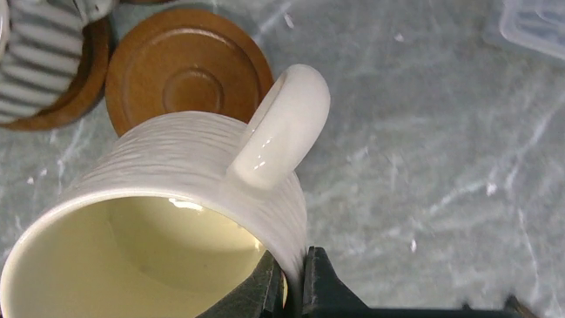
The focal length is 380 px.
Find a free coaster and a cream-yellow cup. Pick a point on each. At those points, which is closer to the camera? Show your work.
Free coaster: pixel (186, 81), depth ≈ 24.8 cm
Cream-yellow cup: pixel (157, 172), depth ≈ 10.9 cm
Compare the depths: 10.9 < 24.8
Closer: cream-yellow cup
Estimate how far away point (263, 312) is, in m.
0.081
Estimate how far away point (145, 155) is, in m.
0.119
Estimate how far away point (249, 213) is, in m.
0.109
